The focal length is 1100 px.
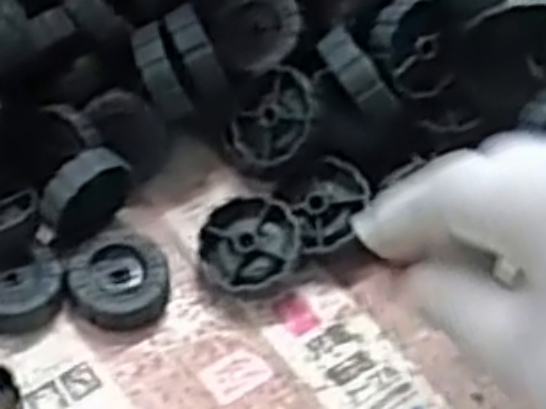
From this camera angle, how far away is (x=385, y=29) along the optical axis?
442mm

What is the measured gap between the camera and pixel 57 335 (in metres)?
0.410

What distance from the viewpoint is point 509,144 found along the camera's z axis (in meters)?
0.343

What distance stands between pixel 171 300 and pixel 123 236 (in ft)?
0.102

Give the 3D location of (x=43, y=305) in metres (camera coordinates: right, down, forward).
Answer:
(-0.086, 0.038, 0.408)

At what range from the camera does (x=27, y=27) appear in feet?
1.359

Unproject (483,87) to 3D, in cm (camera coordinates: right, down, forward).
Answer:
(8.2, -4.7, 46.5)

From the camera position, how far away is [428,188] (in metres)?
0.340

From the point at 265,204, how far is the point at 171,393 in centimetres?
8.2

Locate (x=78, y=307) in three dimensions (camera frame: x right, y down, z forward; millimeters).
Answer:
(-74, 39, 415)

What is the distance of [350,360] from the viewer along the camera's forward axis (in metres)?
0.420

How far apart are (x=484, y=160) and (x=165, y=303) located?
0.474 ft

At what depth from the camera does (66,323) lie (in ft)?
1.354

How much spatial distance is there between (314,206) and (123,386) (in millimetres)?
103

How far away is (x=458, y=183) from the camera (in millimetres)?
331

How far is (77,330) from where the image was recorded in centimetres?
41.2

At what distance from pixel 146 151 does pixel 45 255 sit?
5.9 centimetres

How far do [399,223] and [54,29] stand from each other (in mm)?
162
